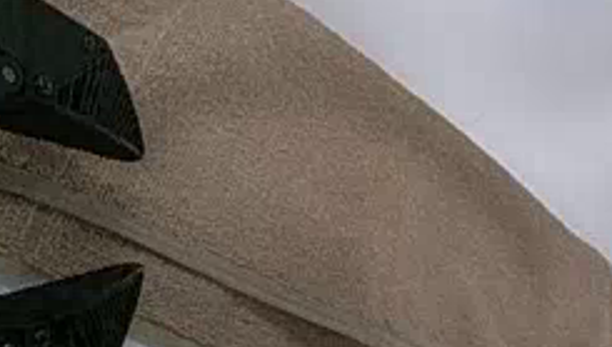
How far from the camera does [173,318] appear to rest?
0.680ft

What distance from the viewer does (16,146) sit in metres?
0.19

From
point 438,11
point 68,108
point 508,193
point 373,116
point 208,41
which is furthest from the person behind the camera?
point 438,11

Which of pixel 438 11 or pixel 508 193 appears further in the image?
pixel 438 11

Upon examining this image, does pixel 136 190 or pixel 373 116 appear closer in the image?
pixel 136 190

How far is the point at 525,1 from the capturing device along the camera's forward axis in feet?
1.52

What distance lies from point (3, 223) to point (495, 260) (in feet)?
0.84

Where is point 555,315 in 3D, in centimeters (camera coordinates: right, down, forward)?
(16.0, 9.1, 33.2)

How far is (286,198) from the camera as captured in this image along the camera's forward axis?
246 mm

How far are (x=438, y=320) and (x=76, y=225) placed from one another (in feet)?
0.59

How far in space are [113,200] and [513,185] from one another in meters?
0.24

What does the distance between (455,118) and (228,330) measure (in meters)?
0.21

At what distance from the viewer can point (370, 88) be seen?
11.47 inches

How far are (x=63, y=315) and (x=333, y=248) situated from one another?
0.13 metres

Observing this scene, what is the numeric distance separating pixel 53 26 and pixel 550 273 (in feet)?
1.03

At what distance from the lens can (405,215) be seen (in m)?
0.29

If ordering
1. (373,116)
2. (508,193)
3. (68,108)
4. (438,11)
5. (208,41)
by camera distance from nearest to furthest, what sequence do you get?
(68,108)
(208,41)
(373,116)
(508,193)
(438,11)

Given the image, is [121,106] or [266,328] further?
[266,328]

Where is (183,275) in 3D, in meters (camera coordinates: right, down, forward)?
(-0.048, 0.041, 0.215)

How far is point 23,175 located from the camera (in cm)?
19.2

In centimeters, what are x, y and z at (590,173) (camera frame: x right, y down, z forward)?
(23.3, 0.0, 43.1)

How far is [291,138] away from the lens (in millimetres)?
262

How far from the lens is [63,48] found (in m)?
0.16
